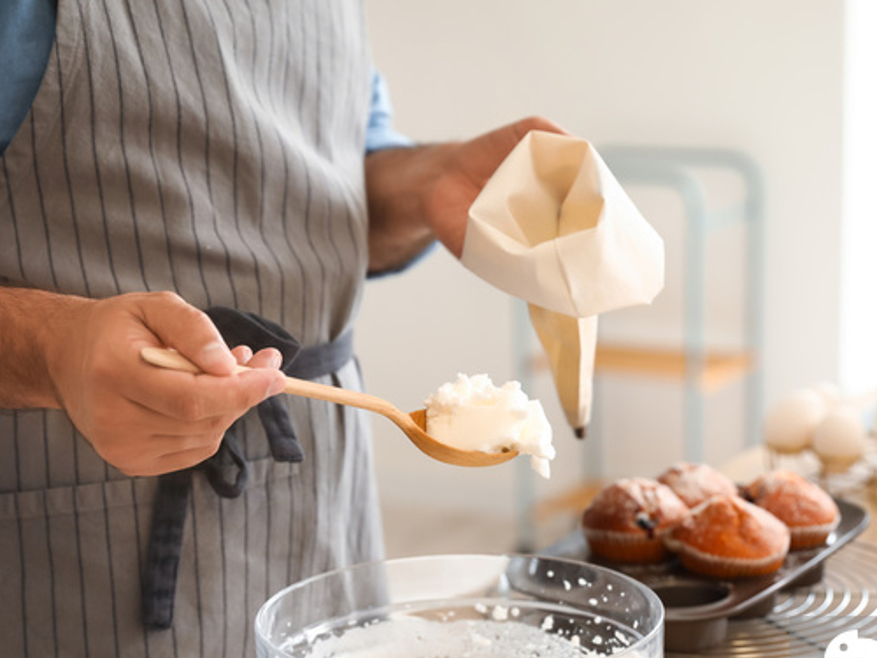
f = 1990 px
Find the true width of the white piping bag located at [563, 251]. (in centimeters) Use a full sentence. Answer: The span of the white piping bag located at [563, 251] from edge to edge is 12.5 centimeters.
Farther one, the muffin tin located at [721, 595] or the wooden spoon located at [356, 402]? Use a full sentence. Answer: In terms of distance to the camera, between the muffin tin located at [721, 595] and the wooden spoon located at [356, 402] the larger belongs to the muffin tin.
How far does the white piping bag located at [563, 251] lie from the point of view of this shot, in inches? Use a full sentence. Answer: The z-distance from the camera to the white piping bag located at [563, 251] is 50.4 inches.
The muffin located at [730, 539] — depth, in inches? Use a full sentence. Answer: Measured from the camera, the muffin located at [730, 539] is 53.8 inches away.
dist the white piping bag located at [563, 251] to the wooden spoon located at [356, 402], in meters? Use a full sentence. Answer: The estimated distance from the wooden spoon located at [356, 402] to the white piping bag located at [563, 251] is 0.208 meters.
